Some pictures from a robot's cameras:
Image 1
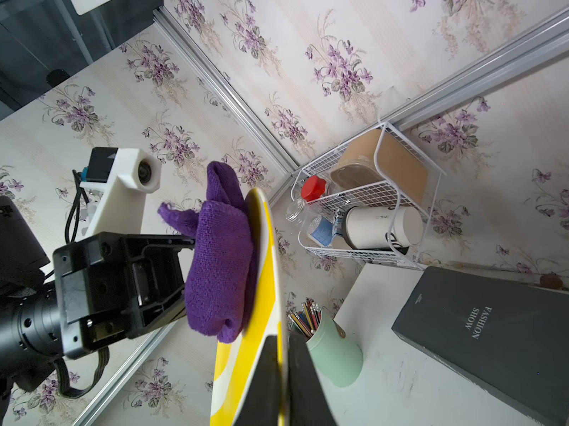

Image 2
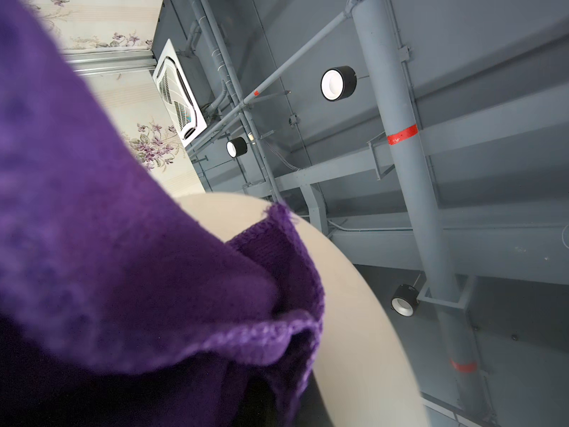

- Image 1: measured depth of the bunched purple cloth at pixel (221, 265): 5.2 inches
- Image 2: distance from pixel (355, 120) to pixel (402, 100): 45.5 inches
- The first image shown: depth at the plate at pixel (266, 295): 4.5 inches
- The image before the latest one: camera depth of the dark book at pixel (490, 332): 16.1 inches
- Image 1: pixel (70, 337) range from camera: 5.2 inches
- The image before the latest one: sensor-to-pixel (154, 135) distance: 24.8 inches
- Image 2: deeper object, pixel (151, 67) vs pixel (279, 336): pixel (151, 67)
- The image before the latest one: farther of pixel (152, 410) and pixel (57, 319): pixel (152, 410)
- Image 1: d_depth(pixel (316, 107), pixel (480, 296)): 4.1 inches
